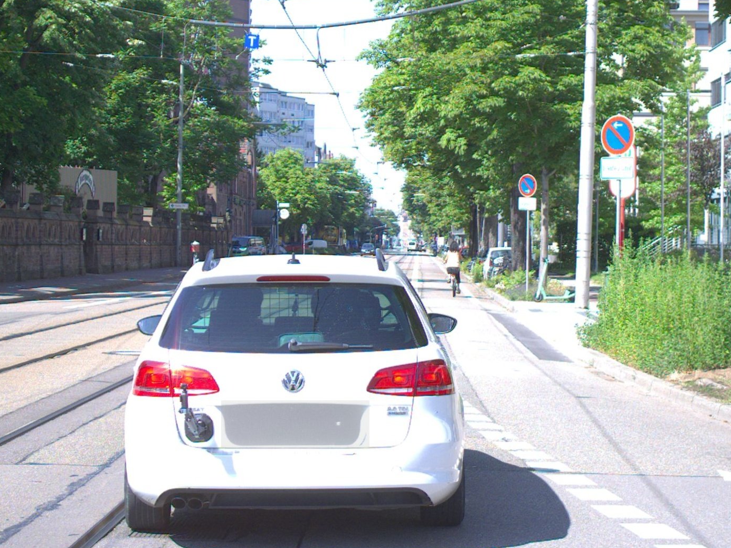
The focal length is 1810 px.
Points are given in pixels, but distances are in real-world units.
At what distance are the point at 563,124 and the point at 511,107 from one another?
2168 mm

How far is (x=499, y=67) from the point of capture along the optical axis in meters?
49.8

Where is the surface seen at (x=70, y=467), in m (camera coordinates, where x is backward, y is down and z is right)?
(-12.25, 1.30, -2.00)

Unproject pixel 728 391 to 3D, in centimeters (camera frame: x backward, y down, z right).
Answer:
(-1805, 116, 360)

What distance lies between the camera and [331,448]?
26.7ft

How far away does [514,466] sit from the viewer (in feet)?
41.0

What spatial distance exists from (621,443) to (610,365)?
31.8 feet

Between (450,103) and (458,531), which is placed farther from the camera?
(450,103)

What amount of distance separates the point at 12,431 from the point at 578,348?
615 inches

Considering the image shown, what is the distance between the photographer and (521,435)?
48.7 ft

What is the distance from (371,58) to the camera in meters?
61.1

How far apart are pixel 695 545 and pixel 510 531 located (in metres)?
0.99

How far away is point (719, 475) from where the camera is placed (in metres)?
12.3

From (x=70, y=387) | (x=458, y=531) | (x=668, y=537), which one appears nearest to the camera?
(x=458, y=531)

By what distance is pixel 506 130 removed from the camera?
5234 cm

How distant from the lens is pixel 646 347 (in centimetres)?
2249

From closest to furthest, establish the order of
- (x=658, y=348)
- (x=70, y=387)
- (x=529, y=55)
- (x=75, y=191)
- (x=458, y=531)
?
1. (x=458, y=531)
2. (x=70, y=387)
3. (x=658, y=348)
4. (x=529, y=55)
5. (x=75, y=191)

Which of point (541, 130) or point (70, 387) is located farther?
point (541, 130)

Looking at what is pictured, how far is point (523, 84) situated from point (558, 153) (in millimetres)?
3102

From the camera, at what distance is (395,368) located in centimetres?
861

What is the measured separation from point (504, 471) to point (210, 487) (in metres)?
4.45

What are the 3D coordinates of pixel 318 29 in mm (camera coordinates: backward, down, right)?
(-41231, -5559, -1067)

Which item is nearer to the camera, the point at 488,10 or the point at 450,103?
the point at 488,10
